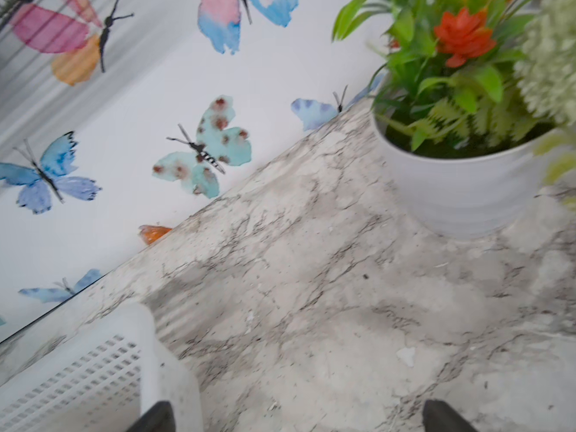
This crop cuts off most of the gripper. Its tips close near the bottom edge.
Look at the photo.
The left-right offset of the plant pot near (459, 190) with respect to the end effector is 0.107 meters to the right.
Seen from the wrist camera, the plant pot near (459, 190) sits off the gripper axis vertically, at 0.039 meters up.
